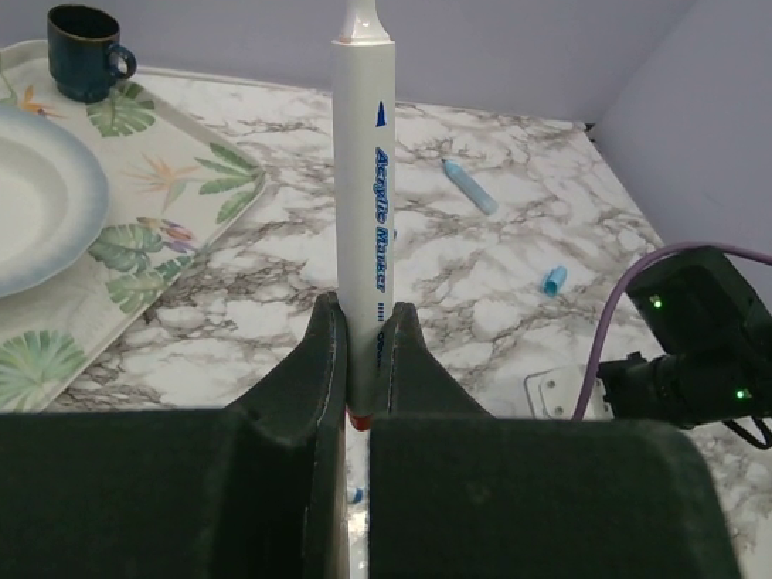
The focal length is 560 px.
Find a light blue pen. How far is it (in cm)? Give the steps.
Pixel: (487, 204)
Edge pixels: (442, 161), (494, 211)
Apparent span = sqrt((494 - 442)^2 + (211 - 161)^2) = 72 px
Real span ≈ 9.9 cm
Distance = focal length * real span / apparent span = 560 * 9.9 / 72 = 77.0 cm
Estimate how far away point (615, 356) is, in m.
0.665
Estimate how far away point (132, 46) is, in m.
0.649
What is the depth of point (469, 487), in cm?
3.1
